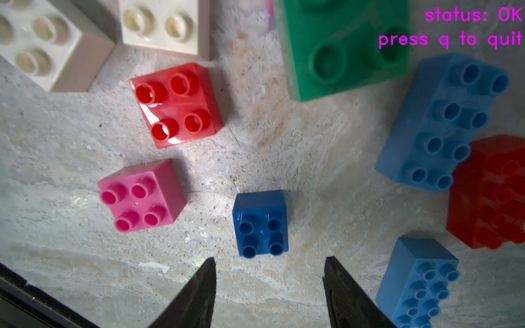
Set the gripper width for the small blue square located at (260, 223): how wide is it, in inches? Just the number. 1.2
